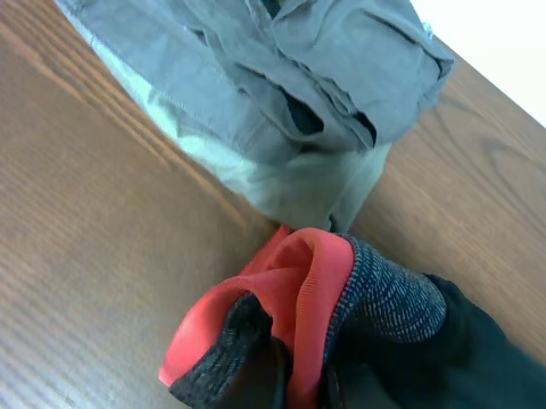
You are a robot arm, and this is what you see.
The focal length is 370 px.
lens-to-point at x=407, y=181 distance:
0.353 metres
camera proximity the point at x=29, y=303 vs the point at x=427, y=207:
the point at x=29, y=303
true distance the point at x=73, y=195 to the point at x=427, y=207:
0.299 metres
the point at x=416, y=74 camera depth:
0.301 metres
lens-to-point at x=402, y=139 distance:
0.370 metres
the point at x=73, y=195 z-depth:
0.270 metres
